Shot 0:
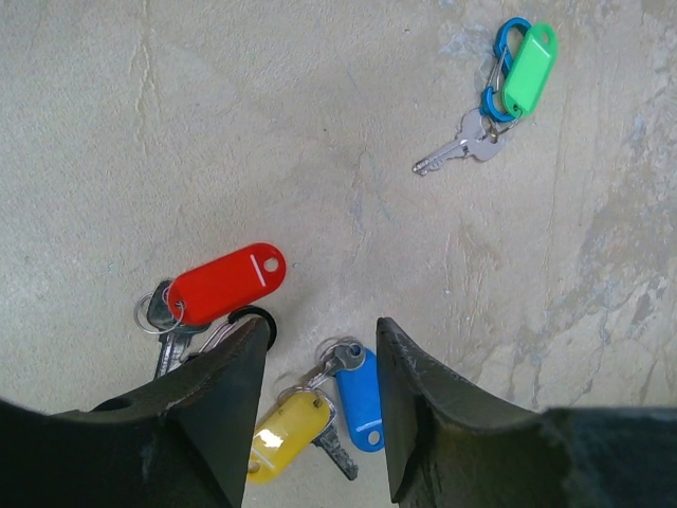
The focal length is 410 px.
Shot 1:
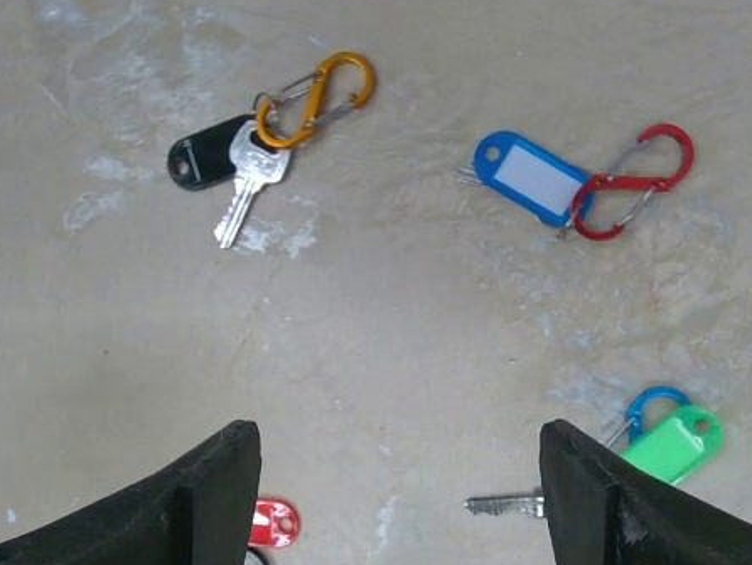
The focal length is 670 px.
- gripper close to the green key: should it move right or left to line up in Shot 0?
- Right.
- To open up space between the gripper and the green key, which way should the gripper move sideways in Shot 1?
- Left.
